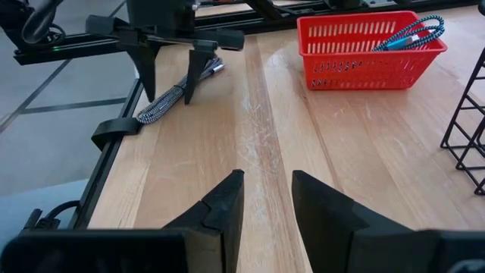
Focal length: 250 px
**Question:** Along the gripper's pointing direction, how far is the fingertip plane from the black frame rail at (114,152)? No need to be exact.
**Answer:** That'd be 0.16 metres.

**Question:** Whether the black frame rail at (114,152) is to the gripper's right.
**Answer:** No.

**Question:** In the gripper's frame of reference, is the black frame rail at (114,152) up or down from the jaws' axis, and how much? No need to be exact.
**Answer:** Go 0.06 metres down.

